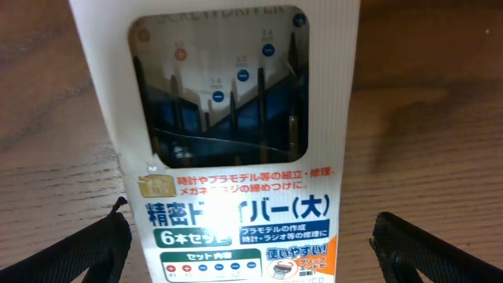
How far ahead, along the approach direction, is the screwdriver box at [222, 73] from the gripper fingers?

approx. 0.006 m

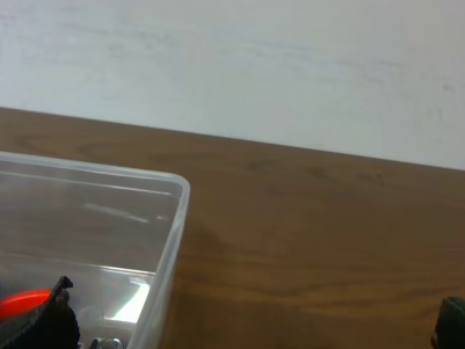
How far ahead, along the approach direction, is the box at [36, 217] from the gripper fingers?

approx. 0.201 m

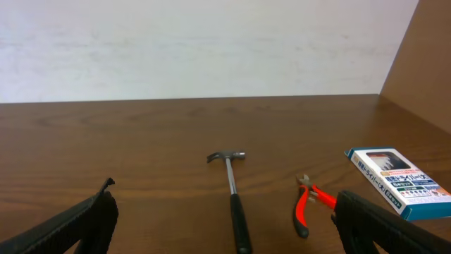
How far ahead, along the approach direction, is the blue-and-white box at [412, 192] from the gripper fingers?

approx. 0.171 m

